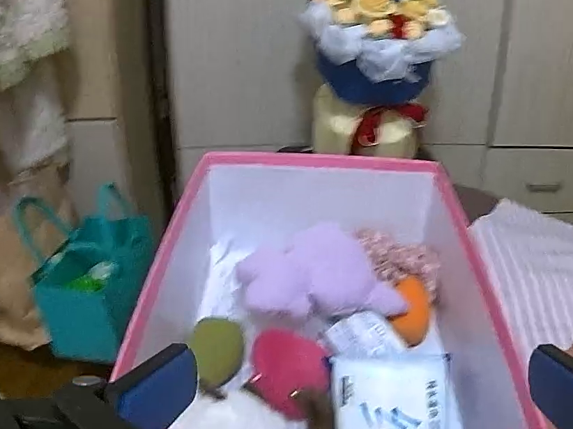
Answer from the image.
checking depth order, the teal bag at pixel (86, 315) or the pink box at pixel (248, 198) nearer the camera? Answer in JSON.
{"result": "pink box"}
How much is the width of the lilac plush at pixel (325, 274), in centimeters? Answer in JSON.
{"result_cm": 9.6}
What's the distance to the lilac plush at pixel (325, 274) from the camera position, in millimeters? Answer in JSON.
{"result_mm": 361}
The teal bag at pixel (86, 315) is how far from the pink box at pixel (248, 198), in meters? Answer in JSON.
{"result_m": 0.614}
